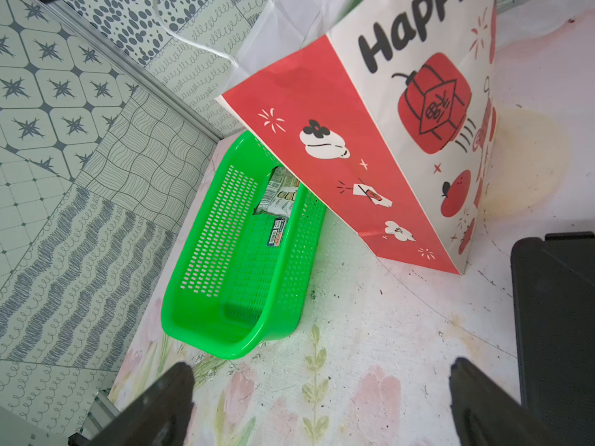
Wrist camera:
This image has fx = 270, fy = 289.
axial distance tip to the green basket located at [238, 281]:
0.35 meters
sideways alignment to the green basket:
0.15 meters to the left
